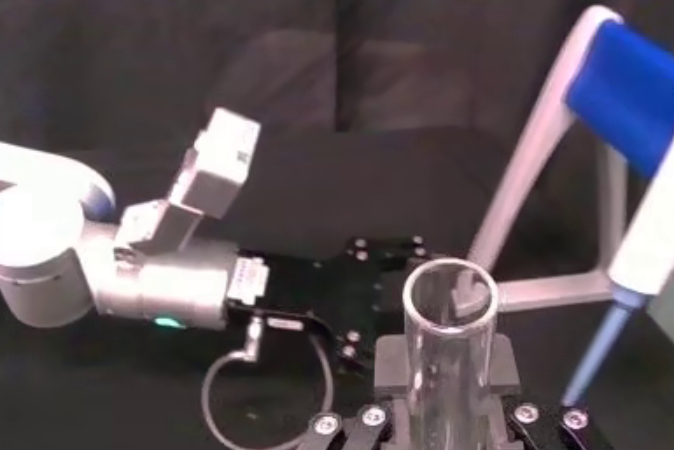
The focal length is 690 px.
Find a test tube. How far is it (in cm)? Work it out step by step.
Location: (449, 293)
Edges: (408, 377), (487, 377)
Apparent span = 487 - 408 = 79 px
Physical span: about 1.6 cm
Distance = focal length * physical span / apparent span = 690 * 1.6 / 79 = 14.0 cm
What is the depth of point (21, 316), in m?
0.432
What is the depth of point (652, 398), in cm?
53.3
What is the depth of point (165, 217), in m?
0.368
